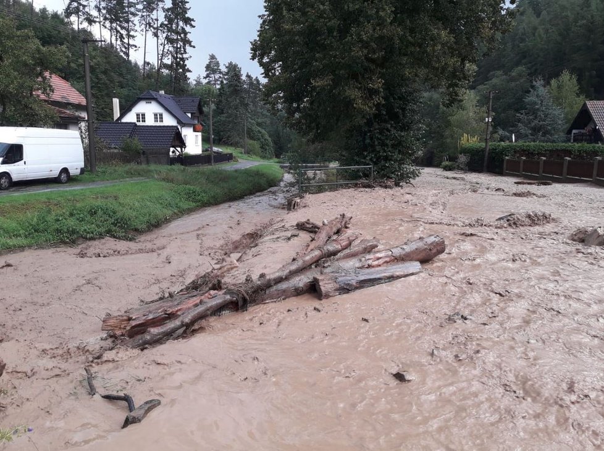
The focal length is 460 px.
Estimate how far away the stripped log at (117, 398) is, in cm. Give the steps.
Edges: (101, 394), (133, 410)
True size ~ 34.0 cm
Size in the image = sqrt((133 - 101)**2 + (410 - 394)**2) = 36 px
Distance = focal length * true size / size in the image = 460 * 34.0 / 36 = 434.4 cm
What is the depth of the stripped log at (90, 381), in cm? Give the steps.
Edges: (87, 366), (93, 395)
True size ~ 30.5 cm
Size in the image = sqrt((93 - 87)**2 + (395 - 366)**2) = 30 px
Distance = focal length * true size / size in the image = 460 * 30.5 / 30 = 467.7 cm
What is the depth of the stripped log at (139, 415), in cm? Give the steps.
Edges: (121, 427), (160, 400)
True size ~ 41.8 cm
Size in the image = sqrt((160 - 121)**2 + (427 - 400)**2) = 47 px
Distance = focal length * true size / size in the image = 460 * 41.8 / 47 = 409.1 cm
